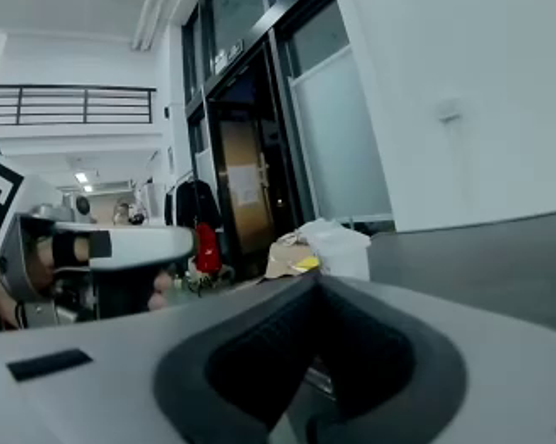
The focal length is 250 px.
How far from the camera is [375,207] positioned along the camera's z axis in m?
1.662

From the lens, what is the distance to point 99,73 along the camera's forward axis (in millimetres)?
4172

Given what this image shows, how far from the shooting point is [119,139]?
4455 millimetres

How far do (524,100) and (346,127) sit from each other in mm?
1195

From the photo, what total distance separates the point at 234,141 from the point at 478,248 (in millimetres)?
3311

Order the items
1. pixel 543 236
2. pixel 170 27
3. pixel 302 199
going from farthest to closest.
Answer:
pixel 170 27
pixel 302 199
pixel 543 236

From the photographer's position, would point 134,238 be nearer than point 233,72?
Yes

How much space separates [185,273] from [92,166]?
11.952 ft

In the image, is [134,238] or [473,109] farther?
[473,109]

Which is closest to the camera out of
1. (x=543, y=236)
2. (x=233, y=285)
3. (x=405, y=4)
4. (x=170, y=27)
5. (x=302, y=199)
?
(x=543, y=236)

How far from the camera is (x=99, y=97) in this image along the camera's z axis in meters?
4.221

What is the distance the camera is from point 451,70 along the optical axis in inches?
29.40

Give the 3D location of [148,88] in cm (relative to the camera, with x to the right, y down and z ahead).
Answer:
(-287.2, -265.3, 472.0)

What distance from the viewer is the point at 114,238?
0.569 feet

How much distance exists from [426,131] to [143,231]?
1.110 metres

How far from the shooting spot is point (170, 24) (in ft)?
12.565

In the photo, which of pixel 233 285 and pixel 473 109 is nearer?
pixel 473 109

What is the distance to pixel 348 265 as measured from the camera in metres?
0.407

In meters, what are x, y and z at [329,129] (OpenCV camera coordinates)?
(0.387, -0.692, 1.807)

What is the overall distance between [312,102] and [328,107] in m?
0.182

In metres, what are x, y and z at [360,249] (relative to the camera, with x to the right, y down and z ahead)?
(0.131, 0.049, 0.406)

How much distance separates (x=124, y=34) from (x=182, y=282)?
5.265m

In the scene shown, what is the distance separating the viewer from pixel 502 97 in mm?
635
